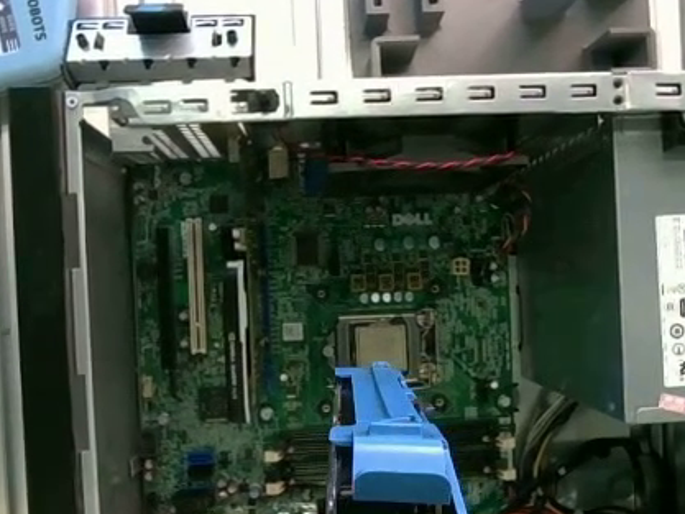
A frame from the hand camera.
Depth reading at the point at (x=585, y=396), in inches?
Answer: The camera sees the point at (x=585, y=396) at a depth of 13.0 inches.
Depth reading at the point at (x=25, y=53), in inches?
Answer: The camera sees the point at (x=25, y=53) at a depth of 15.8 inches.
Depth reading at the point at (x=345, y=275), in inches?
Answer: The camera sees the point at (x=345, y=275) at a depth of 16.7 inches.
